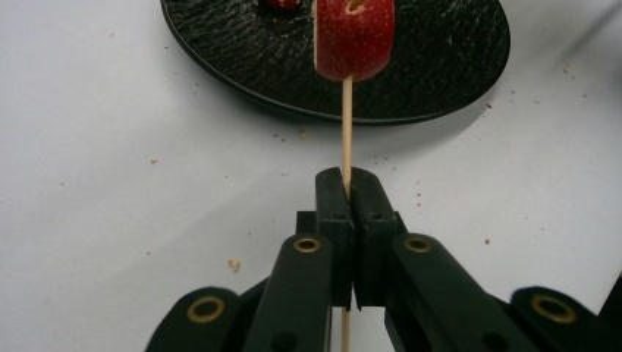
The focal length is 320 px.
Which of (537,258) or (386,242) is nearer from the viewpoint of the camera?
(386,242)

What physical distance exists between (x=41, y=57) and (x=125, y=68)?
4.3 cm

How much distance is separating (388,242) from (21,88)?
0.19m

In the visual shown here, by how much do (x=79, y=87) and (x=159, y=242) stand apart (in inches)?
3.85

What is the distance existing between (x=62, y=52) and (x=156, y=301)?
14.8 centimetres

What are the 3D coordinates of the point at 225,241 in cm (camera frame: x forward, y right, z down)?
(13.2, -3.6, 2.7)

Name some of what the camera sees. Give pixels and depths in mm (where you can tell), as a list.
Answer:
- red fruit slice [354, 37]: 87 mm
- round black plate [440, 59]: 185 mm
- thin wooden skewer [346, 125]

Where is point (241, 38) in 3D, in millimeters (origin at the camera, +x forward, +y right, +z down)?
(173, -38, -75)

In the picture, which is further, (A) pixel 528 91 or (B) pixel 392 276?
(A) pixel 528 91

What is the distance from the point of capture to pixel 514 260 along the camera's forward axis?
14.2 cm

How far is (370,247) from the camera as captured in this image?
0.08m

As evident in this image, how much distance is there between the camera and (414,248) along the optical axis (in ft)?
0.23

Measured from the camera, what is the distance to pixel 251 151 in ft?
0.51

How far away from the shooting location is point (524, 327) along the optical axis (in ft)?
0.18

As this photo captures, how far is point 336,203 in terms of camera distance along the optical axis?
0.08 meters

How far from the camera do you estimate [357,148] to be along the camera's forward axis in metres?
0.16

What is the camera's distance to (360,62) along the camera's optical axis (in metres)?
0.09

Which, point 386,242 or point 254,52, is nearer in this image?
point 386,242
